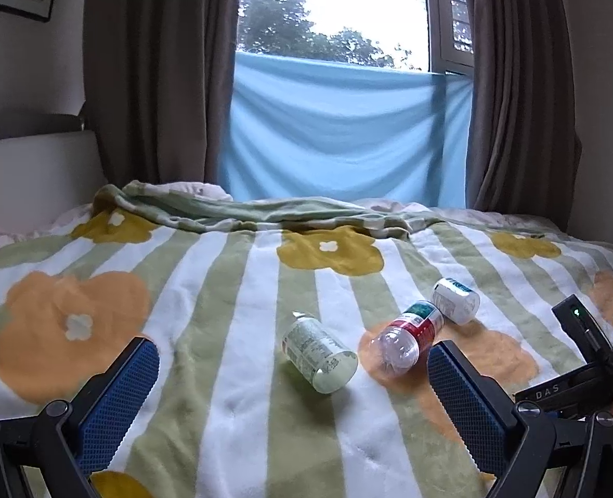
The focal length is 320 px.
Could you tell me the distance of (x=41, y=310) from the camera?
0.318m

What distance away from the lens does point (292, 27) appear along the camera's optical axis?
42.21 inches

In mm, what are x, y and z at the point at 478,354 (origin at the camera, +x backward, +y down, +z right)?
(-402, 152, 252)

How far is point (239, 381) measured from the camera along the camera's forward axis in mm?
348

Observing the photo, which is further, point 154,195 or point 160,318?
point 154,195

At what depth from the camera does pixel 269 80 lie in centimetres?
110.7

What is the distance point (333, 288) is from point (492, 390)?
49.9cm

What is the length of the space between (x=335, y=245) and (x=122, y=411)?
0.671m

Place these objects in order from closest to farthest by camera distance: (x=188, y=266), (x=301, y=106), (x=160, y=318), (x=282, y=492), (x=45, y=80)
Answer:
(x=282, y=492), (x=160, y=318), (x=188, y=266), (x=45, y=80), (x=301, y=106)

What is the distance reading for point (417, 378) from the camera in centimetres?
36.4

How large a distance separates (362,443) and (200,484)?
160 millimetres

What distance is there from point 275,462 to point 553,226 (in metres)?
1.331

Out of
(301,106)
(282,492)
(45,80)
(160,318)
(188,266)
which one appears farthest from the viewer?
(301,106)

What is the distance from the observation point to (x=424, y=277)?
2.065ft

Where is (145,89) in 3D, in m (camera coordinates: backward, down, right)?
(-0.897, -0.548, -0.543)

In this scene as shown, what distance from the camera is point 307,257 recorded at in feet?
2.237

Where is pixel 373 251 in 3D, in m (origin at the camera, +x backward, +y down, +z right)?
(-0.709, 0.006, 0.150)

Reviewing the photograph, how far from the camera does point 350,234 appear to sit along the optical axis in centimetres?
76.7

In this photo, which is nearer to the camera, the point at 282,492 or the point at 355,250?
the point at 282,492

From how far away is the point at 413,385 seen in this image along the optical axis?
0.351 m

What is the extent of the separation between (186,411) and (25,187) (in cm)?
75.3

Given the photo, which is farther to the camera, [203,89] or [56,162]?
[203,89]

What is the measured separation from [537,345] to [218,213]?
0.766 m
